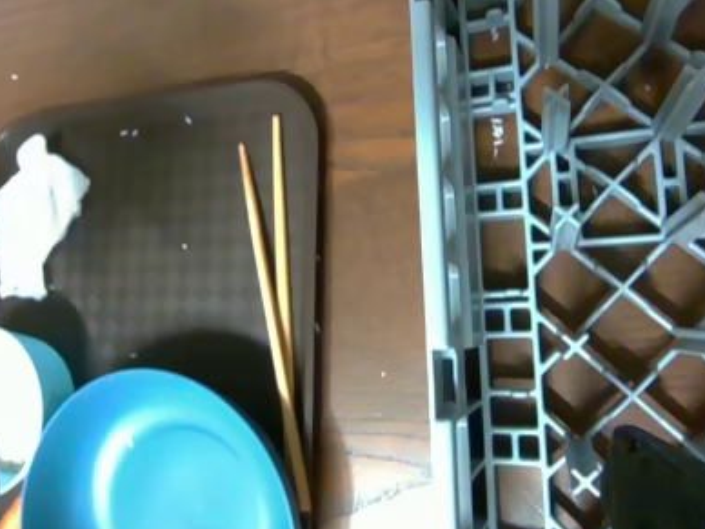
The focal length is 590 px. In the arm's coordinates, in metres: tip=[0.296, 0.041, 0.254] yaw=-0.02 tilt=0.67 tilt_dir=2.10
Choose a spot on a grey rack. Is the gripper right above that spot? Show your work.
Grey rack: at (504, 431)
Where the gripper would land: (464, 391)
Gap right in the image ≈ 0.011 m
Gap up in the image ≈ -0.025 m
Image right, in the arm's axes = (cos(yaw), sin(yaw)) = (cos(-0.02), sin(-0.02)) = (1.000, -0.020)
Image up, in the arm's axes = (-sin(yaw), cos(yaw)) = (0.020, 1.000)
Move = gap right * image right + gap up * image up = 0.011 * (1.000, -0.020) + (-0.025) * (0.020, 1.000) = (0.010, -0.025) m
Goal = tip + move = (0.296, 0.041) + (0.010, -0.025) = (0.306, 0.016) m
Length of the move = sqrt(0.010^2 + (-0.025)^2) = 0.027 m
Lined up (within 0.02 m)? 0.027 >= 0.02, so no
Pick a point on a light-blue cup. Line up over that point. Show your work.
Light-blue cup: at (0, 386)
Where the gripper would land: (464, 391)
Gap right in the image ≈ -0.361 m
Gap up in the image ≈ -0.014 m
Image right, in the arm's axes = (cos(yaw), sin(yaw)) = (cos(-0.02), sin(-0.02)) = (1.000, -0.020)
Image up, in the arm's axes = (-sin(yaw), cos(yaw)) = (0.020, 1.000)
Move = gap right * image right + gap up * image up = -0.361 * (1.000, -0.020) + (-0.014) * (0.020, 1.000) = (-0.361, -0.007) m
Goal = tip + move = (0.296, 0.041) + (-0.361, -0.007) = (-0.065, 0.034) m
Length of the move = sqrt((-0.361)^2 + (-0.007)^2) = 0.361 m
Lined up before the move (within 0.02 m)? 0.361 >= 0.02, so no
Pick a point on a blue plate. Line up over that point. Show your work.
Blue plate: at (157, 486)
Where the gripper would land: (464, 391)
Gap right in the image ≈ -0.219 m
Gap up in the image ≈ -0.077 m
Image right, in the arm's axes = (cos(yaw), sin(yaw)) = (cos(-0.02), sin(-0.02)) = (1.000, -0.020)
Image up, in the arm's axes = (-sin(yaw), cos(yaw)) = (0.020, 1.000)
Move = gap right * image right + gap up * image up = -0.219 * (1.000, -0.020) + (-0.077) * (0.020, 1.000) = (-0.221, -0.073) m
Goal = tip + move = (0.296, 0.041) + (-0.221, -0.073) = (0.075, -0.032) m
Length of the move = sqrt((-0.221)^2 + (-0.073)^2) = 0.233 m
Lined up before the move (within 0.02 m)? 0.233 >= 0.02, so no
